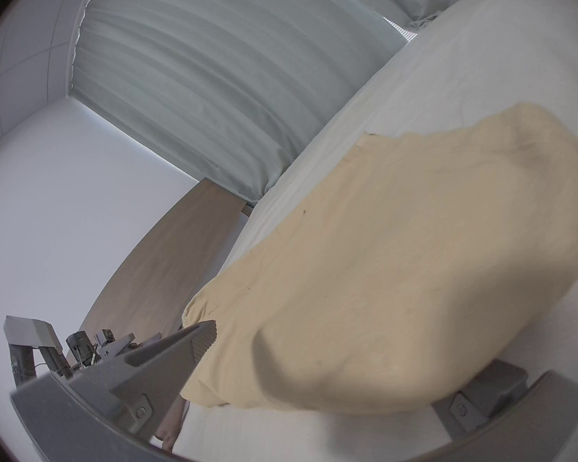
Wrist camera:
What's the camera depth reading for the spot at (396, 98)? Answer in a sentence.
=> The estimated depth of the spot at (396, 98) from the camera is 21.7 centimetres.
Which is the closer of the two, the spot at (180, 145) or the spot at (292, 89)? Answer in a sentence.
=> Between the spot at (180, 145) and the spot at (292, 89), the one closer to the camera is the spot at (292, 89).
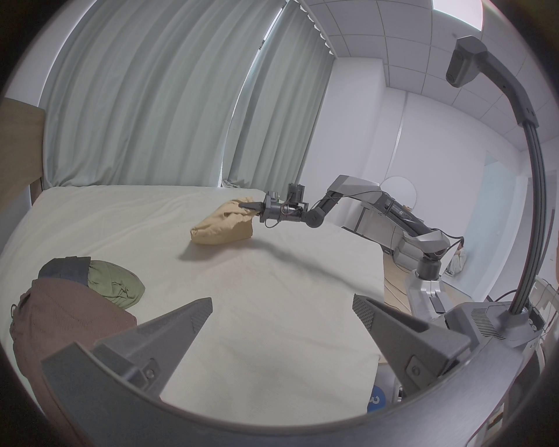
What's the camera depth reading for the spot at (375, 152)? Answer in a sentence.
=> The estimated depth of the spot at (375, 152) from the camera is 220.8 centimetres.
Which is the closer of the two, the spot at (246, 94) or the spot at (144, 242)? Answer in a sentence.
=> Between the spot at (246, 94) and the spot at (144, 242), the one closer to the camera is the spot at (144, 242).
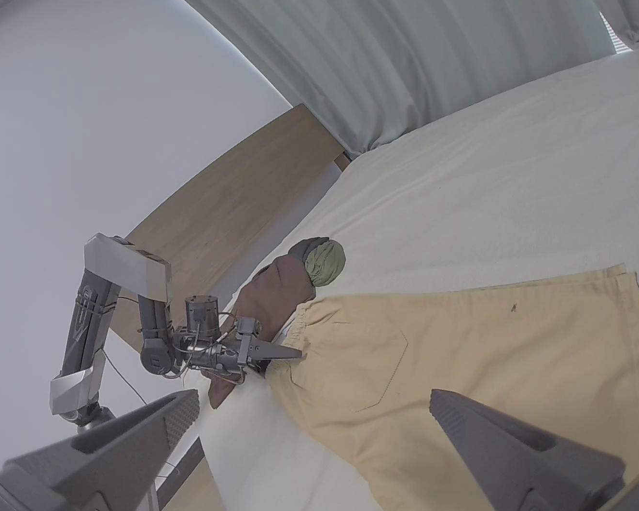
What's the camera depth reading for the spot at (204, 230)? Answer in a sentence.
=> The estimated depth of the spot at (204, 230) from the camera is 100.5 centimetres.
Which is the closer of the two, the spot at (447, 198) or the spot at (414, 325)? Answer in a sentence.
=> Between the spot at (447, 198) and the spot at (414, 325), the one closer to the camera is the spot at (414, 325).
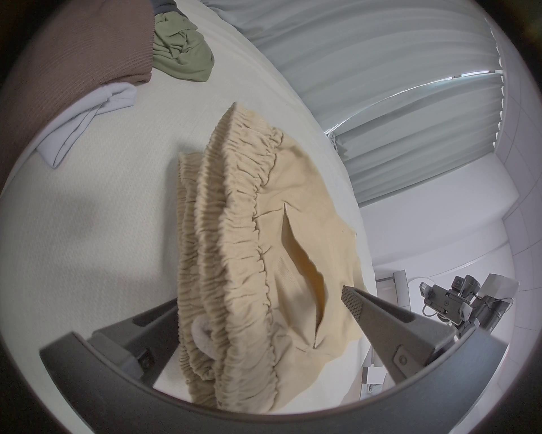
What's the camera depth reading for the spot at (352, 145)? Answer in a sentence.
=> The estimated depth of the spot at (352, 145) from the camera is 121.1 centimetres.
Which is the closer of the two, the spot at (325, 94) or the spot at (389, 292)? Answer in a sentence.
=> Between the spot at (325, 94) and the spot at (389, 292), the one closer to the camera is the spot at (325, 94).
